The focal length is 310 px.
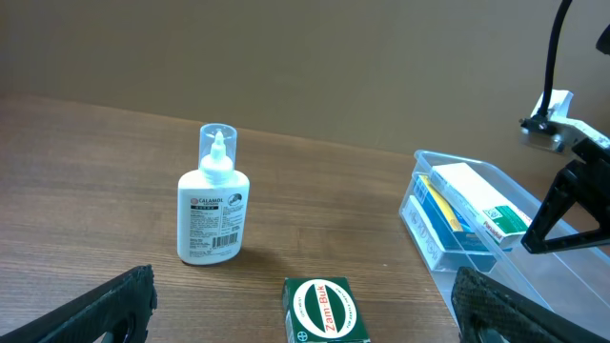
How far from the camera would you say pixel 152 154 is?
1.515 ft

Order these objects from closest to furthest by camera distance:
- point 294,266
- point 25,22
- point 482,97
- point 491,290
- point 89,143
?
point 491,290
point 294,266
point 89,143
point 25,22
point 482,97

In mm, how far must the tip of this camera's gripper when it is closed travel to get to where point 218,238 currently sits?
218

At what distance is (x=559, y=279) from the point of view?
33.8 centimetres

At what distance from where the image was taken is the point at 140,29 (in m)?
0.507

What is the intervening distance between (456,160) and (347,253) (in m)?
0.216

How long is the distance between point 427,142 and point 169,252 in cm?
55.7

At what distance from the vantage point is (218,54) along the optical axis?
54.0 centimetres

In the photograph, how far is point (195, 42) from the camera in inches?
20.69

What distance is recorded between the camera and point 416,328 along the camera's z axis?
29.9 cm

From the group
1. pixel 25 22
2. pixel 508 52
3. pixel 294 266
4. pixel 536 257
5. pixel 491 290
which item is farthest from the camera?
pixel 508 52

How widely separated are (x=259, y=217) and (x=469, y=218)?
0.239 m

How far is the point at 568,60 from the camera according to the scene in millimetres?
599

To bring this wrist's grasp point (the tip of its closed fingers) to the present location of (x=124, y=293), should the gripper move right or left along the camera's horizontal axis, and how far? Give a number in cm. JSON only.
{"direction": "left", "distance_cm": 4.6}

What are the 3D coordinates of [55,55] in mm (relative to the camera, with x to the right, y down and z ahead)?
(-421, -197, 516)

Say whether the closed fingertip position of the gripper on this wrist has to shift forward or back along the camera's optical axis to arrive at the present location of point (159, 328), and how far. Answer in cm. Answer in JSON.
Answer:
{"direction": "forward", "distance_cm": 15.1}

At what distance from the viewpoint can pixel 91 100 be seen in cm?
55.8

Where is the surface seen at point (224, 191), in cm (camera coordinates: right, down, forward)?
(-7.0, 1.6, 26.7)

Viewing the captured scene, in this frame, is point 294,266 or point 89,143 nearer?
point 294,266

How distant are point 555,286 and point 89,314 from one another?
43.9 cm

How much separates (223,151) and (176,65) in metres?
0.370

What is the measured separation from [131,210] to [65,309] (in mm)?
325

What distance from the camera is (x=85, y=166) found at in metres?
0.404

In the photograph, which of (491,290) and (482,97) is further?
(482,97)

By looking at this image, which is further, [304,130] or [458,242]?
[304,130]

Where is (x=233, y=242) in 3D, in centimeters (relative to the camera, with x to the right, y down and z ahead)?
(-7.3, 7.0, 31.0)

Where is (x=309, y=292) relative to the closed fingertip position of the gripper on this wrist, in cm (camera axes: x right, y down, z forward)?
(0.4, 7.3, 18.0)
